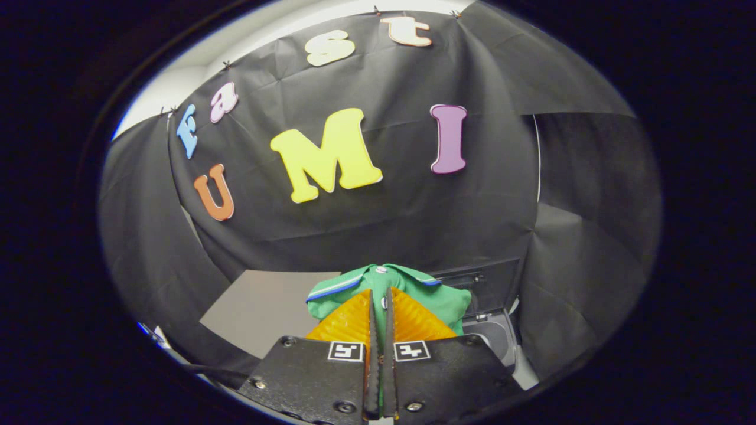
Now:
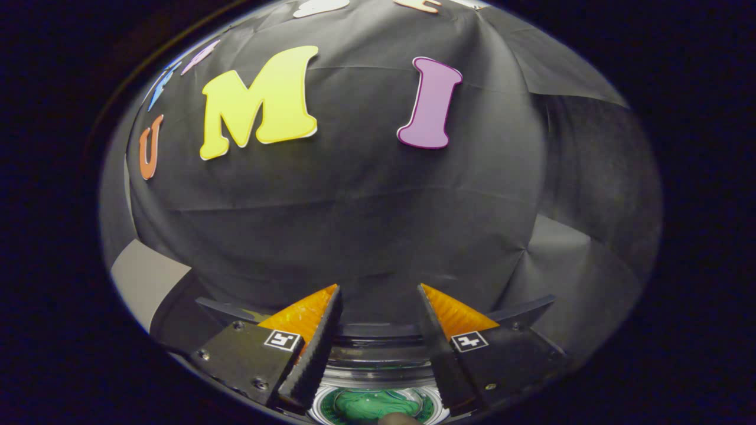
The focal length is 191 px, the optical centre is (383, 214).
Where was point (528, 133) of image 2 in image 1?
[519, 148]
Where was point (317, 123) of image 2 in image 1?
[381, 172]
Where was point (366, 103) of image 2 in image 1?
[407, 151]
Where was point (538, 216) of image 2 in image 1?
[540, 204]
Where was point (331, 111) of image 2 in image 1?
[388, 162]
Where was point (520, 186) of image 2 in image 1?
[519, 187]
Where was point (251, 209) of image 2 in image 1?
[339, 230]
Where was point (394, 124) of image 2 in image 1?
[428, 161]
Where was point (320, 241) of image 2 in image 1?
[391, 243]
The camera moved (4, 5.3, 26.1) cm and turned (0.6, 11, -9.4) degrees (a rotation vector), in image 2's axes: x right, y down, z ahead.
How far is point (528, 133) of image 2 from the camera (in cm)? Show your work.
In image 1: (519, 148)
Lens distortion: too large to triangulate
Depth by eye: about 33.7 cm
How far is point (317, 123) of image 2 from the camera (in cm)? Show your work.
In image 1: (381, 172)
Lens distortion: too large to triangulate
Depth by eye: about 35.4 cm
